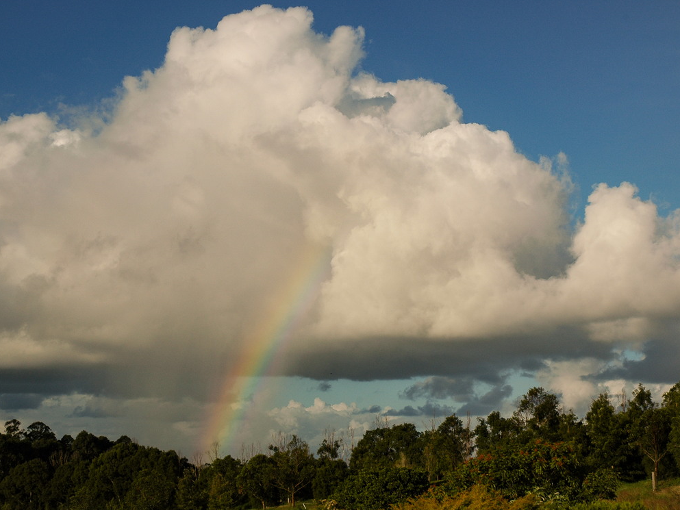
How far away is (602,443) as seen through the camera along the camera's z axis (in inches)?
2623

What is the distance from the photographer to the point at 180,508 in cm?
6437

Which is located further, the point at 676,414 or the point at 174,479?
the point at 174,479

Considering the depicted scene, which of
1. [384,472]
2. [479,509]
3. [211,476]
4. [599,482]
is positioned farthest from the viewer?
[211,476]

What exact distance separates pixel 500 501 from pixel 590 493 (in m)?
6.50

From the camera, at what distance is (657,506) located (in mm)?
25233

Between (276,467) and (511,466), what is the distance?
42.1 meters

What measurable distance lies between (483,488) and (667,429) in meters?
48.5

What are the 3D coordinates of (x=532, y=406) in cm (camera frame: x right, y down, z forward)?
(2227, 1761, 7929)

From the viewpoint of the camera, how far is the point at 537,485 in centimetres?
2734

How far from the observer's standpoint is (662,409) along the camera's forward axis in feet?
217

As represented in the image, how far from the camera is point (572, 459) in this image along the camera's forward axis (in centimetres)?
2766

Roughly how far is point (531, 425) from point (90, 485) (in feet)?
165

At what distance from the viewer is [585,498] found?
2664 cm

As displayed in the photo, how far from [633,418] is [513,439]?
12.0 m

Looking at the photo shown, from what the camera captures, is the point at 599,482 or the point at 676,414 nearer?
the point at 599,482

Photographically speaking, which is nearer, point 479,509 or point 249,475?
point 479,509

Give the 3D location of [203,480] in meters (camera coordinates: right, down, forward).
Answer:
(-14.44, 23.71, 71.02)

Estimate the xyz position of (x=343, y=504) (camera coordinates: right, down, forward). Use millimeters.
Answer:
(152, 11842, 32262)

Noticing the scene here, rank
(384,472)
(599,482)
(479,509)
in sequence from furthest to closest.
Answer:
(384,472), (599,482), (479,509)

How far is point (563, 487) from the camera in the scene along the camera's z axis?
89.0 ft

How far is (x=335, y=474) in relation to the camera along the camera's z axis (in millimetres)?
63705

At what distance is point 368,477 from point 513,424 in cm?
5006
